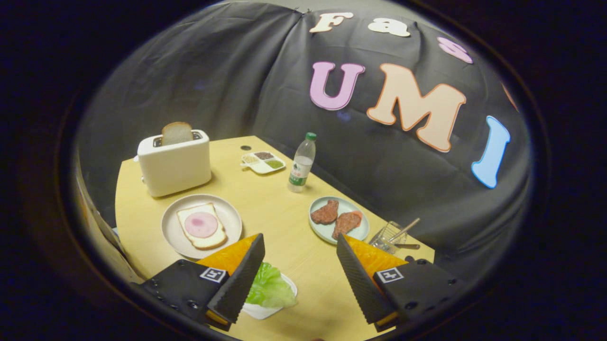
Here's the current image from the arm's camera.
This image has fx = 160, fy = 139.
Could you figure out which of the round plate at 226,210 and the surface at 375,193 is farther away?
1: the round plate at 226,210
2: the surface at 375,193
2
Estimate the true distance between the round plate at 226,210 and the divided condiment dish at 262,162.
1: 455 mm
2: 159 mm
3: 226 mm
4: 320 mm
4
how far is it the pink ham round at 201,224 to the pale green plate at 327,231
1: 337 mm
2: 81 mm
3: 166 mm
1
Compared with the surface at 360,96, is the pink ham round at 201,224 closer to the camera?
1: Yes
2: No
1
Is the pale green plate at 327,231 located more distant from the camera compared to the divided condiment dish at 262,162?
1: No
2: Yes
1
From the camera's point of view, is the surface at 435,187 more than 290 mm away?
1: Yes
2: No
1
